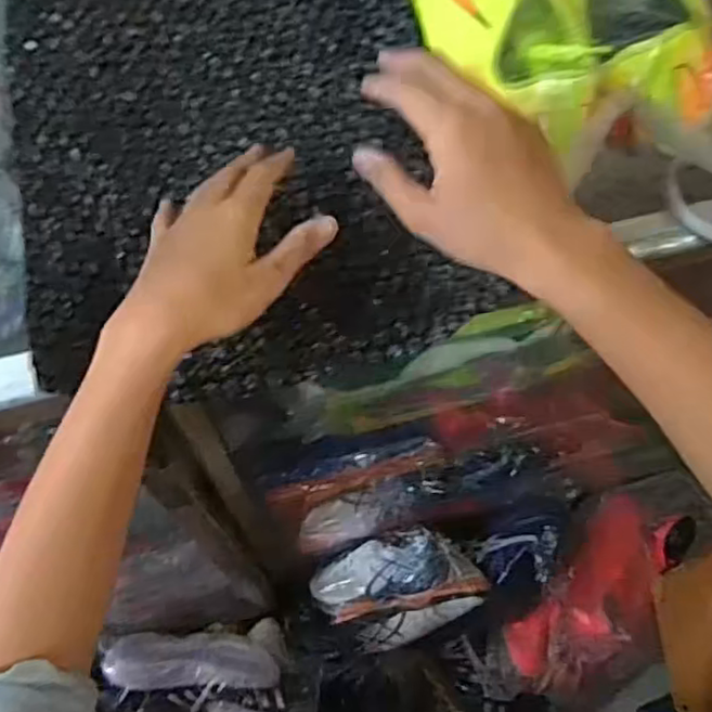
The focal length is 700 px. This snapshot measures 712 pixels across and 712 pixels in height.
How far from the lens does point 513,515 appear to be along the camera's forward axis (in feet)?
3.815

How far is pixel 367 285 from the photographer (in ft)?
1.539

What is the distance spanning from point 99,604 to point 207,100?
1.204 feet

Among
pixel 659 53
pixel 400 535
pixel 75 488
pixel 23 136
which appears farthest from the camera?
pixel 400 535

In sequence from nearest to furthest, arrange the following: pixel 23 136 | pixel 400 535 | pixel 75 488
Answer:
pixel 75 488
pixel 23 136
pixel 400 535

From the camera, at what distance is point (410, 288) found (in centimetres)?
46.7

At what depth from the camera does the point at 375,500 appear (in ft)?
3.727

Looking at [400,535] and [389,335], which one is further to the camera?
[400,535]

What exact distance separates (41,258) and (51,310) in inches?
1.65

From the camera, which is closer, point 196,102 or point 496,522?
point 196,102

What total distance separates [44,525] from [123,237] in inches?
8.45

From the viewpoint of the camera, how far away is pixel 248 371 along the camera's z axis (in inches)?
17.41

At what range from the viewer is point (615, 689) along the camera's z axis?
4.015ft

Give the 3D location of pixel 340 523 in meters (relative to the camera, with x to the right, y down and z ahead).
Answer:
(-0.027, 0.289, 1.163)

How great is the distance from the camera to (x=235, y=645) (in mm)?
1113

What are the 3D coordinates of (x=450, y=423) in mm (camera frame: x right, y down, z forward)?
(155, 117, 1163)

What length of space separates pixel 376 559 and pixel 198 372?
740mm

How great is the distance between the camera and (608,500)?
4.054 ft

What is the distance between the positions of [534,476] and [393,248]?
2.588ft

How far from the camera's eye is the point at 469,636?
1173 millimetres

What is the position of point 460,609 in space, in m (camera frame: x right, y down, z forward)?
(0.163, 0.401, 1.064)

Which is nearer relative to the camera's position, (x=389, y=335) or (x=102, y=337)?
(x=102, y=337)

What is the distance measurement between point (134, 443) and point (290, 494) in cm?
84.2
